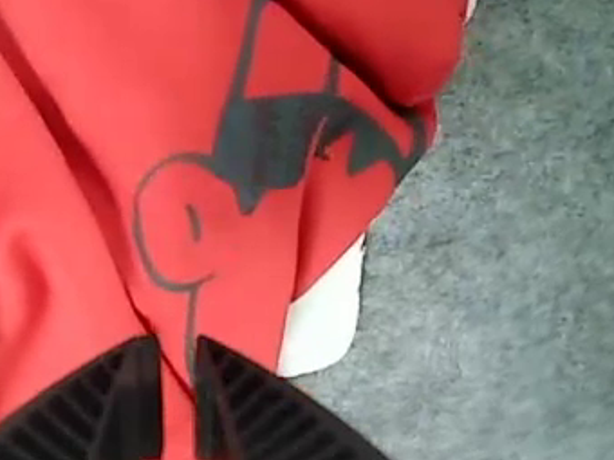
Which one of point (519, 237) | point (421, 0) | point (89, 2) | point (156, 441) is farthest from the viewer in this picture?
point (519, 237)

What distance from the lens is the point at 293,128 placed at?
16.7 centimetres

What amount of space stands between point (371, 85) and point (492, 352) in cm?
10.3

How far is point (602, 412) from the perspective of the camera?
0.26m

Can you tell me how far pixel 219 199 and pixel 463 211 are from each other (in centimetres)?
9.9

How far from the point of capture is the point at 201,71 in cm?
16.1

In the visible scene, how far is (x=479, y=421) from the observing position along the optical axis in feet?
0.83

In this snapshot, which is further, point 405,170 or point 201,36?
point 405,170

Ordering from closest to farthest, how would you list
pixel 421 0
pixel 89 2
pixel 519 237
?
1. pixel 89 2
2. pixel 421 0
3. pixel 519 237

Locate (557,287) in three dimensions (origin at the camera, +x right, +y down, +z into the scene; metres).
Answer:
(0.072, 0.017, 0.247)

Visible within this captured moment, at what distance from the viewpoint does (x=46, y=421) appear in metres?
0.10

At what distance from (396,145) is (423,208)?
0.05 m

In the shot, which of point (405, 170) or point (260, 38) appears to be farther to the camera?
point (405, 170)

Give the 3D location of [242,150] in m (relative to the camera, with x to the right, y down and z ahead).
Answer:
(-0.013, -0.016, 0.164)

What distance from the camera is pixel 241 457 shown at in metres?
0.10

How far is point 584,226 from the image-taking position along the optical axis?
244 mm

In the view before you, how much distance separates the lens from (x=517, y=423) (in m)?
0.25

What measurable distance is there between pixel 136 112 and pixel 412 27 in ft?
0.21

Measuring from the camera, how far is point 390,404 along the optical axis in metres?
0.25

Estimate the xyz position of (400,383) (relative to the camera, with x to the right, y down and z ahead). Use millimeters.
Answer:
(27, 46, 250)

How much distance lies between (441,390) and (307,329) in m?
0.05

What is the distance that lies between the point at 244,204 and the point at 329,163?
0.090ft
